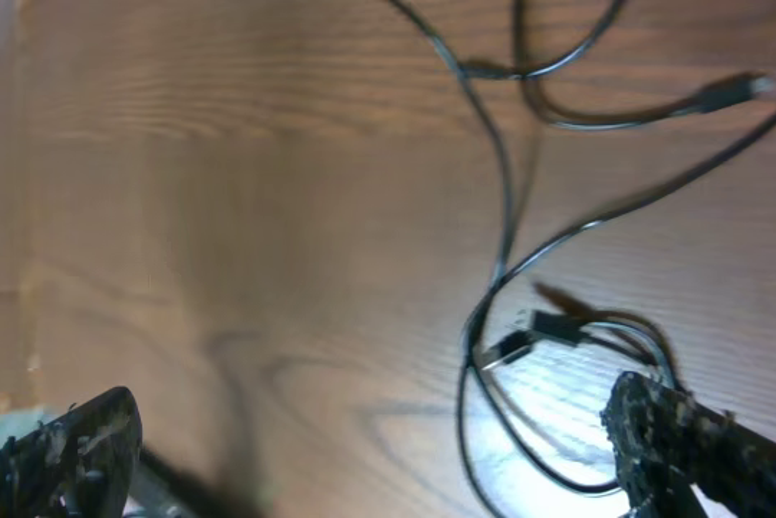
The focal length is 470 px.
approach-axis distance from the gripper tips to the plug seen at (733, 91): 16 cm
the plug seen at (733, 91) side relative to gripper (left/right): right
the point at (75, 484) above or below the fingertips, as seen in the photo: below
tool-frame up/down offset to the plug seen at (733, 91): 5 cm up
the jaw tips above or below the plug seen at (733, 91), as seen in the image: below
